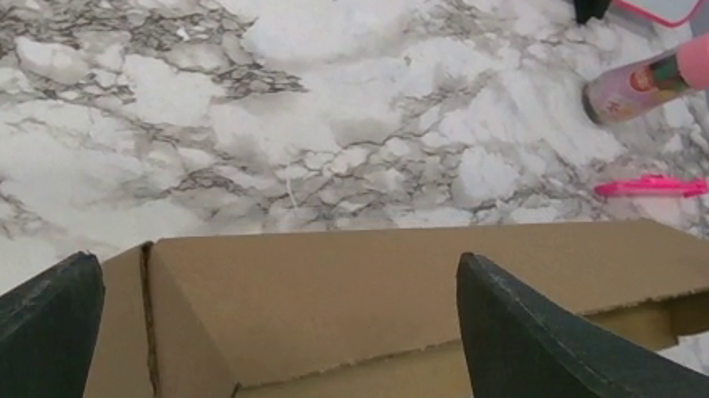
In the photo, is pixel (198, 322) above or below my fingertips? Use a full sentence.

Pixel (198, 322) appears below the fingertips in the photo.

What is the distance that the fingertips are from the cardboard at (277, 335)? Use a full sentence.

From the fingertips, the distance to the cardboard comes to 1.7 in.

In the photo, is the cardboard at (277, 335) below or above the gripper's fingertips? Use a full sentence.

The cardboard at (277, 335) appears below the gripper's fingertips in the photo.

